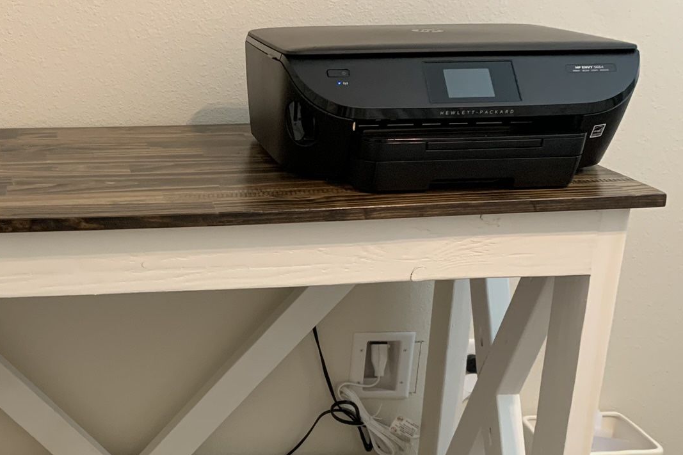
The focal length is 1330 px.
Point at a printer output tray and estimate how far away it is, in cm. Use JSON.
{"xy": [458, 159], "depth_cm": 149.5}
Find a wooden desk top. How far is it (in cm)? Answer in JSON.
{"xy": [19, 188], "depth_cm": 153.3}
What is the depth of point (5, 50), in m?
1.84
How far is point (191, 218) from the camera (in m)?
1.43
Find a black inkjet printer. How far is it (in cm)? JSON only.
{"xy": [436, 103], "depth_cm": 147.7}
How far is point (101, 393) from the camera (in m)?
2.06
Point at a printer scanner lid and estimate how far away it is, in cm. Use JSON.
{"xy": [434, 40], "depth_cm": 153.8}
